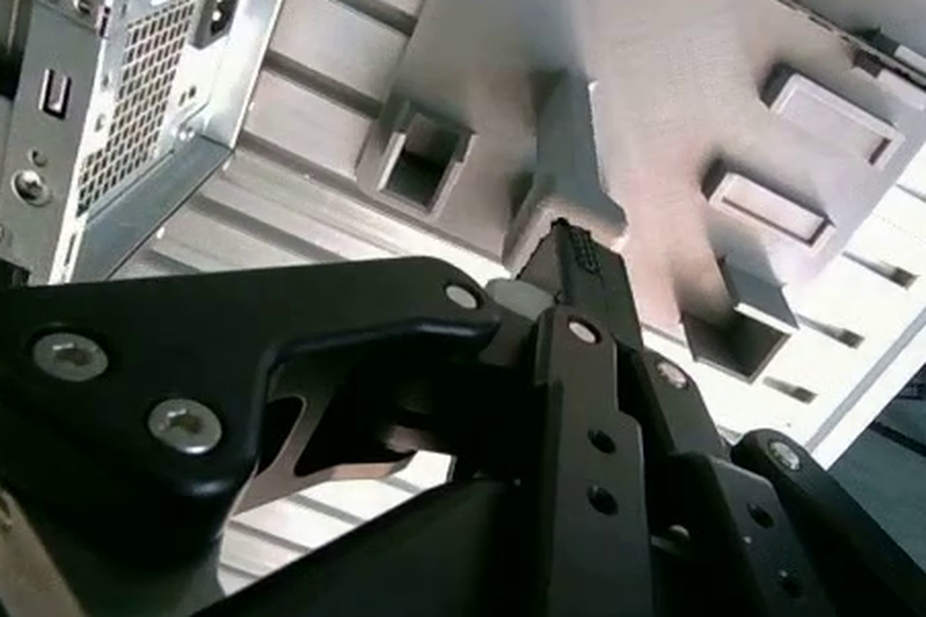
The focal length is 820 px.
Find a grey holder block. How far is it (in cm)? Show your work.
Position in the image: (818, 111)
Endpoints: (766, 83), (891, 154)
Size in pixels = √((891 − 766)² + (154 − 83)²) = 144 px
True size ≈ 6.2 cm
Distance from the camera = focal length × true size / size in pixels = 820 × 6.2 / 144 = 35.3 cm
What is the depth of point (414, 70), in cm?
34.3
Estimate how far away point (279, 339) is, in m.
0.092
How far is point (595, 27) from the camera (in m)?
0.331
